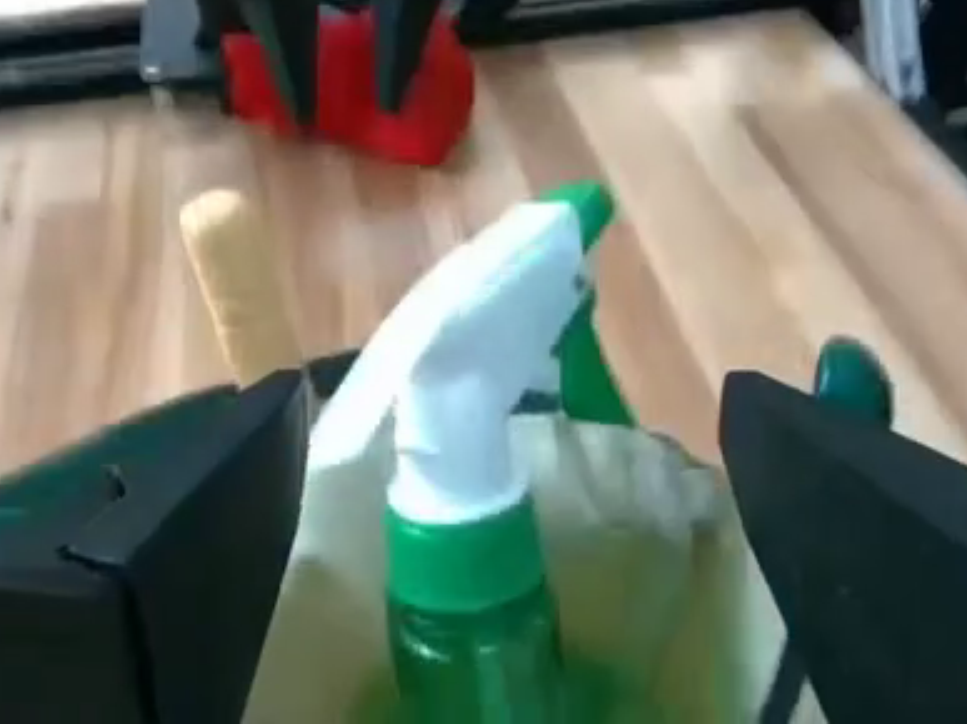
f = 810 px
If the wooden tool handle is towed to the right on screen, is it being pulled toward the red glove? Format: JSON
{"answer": "yes"}

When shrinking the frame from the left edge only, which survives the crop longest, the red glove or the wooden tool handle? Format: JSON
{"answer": "the red glove"}

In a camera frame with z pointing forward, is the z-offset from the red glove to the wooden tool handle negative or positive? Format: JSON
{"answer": "negative"}

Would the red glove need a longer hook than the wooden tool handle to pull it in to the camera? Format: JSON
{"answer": "yes"}

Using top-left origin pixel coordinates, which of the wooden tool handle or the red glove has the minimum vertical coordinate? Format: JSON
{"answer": "the red glove"}

